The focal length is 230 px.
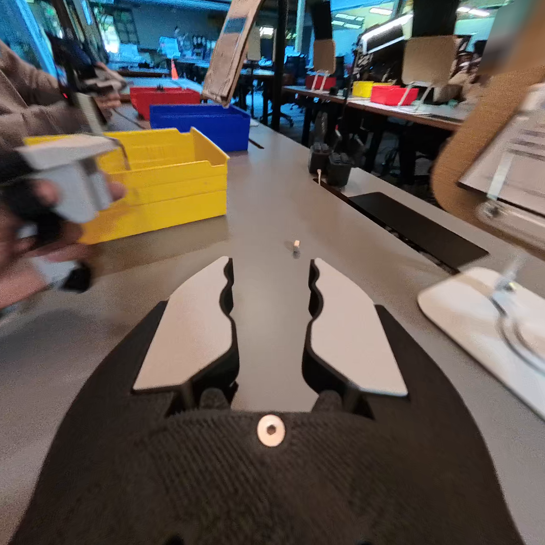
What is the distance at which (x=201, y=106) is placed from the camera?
2.634 feet

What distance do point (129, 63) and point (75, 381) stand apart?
578.2cm

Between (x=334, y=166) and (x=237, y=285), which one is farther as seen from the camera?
(x=334, y=166)

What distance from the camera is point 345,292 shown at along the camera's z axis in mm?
100

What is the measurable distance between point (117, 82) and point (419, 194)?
227.7cm

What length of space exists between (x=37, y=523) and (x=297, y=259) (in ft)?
1.06

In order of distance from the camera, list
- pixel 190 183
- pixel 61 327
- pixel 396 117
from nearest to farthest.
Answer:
pixel 61 327
pixel 190 183
pixel 396 117

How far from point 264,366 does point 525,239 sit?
23.5 cm

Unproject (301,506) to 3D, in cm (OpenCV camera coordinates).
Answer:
(0.5, 4.1, 4.0)

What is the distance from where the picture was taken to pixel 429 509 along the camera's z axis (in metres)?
0.04

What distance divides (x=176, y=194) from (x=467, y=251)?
1.574ft

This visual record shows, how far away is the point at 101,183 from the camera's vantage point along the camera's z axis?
0.22 metres

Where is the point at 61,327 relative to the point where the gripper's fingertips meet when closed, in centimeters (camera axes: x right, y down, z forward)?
(-22.4, 6.6, 9.8)

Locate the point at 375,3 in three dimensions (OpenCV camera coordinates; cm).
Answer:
(215.9, -564.9, 479.7)

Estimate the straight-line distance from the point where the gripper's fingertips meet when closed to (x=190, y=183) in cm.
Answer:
27.3

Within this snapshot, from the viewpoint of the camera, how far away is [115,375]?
65 millimetres

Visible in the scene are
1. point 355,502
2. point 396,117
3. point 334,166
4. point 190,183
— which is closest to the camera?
point 355,502

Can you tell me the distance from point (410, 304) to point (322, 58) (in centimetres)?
274.0

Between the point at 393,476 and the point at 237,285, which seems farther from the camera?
the point at 237,285

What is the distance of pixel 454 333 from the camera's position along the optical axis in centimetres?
25.6

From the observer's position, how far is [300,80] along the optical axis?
4561 mm

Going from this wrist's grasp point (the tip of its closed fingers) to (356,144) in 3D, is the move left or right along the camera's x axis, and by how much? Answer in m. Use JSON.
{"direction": "right", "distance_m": 0.193}

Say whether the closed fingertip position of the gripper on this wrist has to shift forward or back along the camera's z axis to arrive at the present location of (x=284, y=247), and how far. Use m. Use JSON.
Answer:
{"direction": "forward", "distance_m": 0.222}

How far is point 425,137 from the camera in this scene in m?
1.54

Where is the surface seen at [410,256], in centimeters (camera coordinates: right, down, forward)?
(21.9, -2.5, 36.4)

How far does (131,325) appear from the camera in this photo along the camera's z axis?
0.25 metres

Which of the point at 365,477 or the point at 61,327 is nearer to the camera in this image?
the point at 365,477
